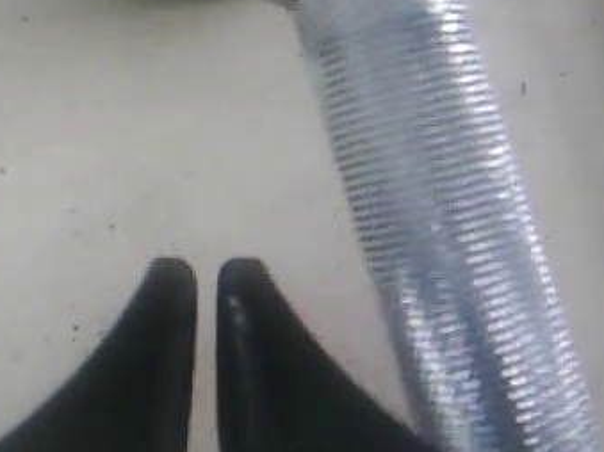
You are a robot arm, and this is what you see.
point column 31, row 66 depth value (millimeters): 151
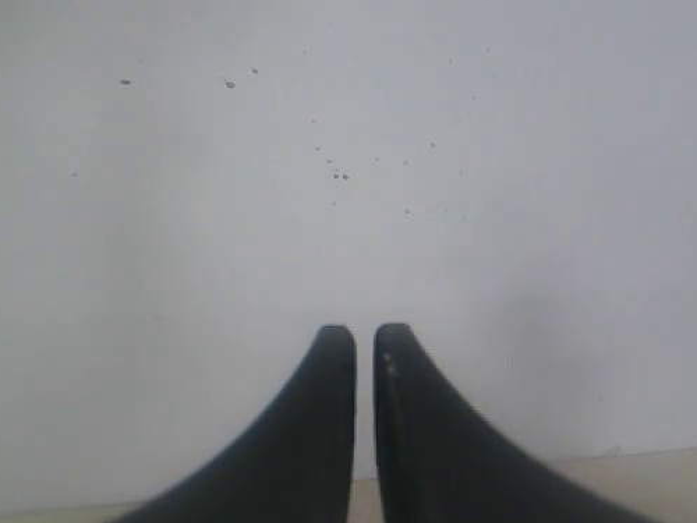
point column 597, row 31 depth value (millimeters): 696
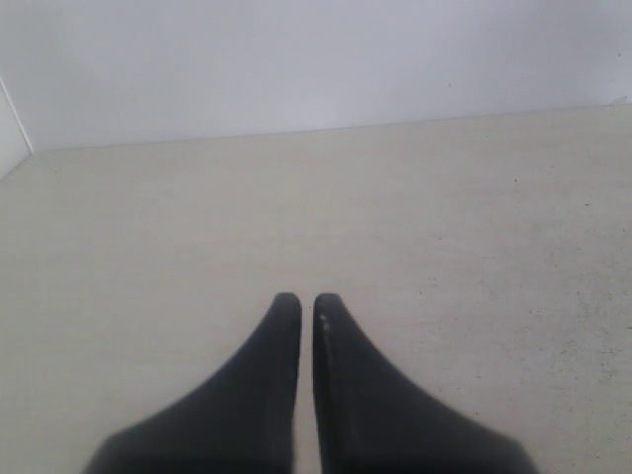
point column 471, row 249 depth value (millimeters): 413
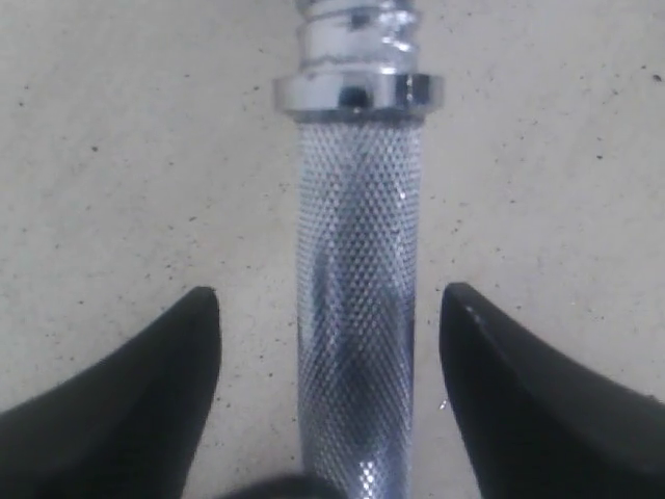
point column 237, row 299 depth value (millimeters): 152
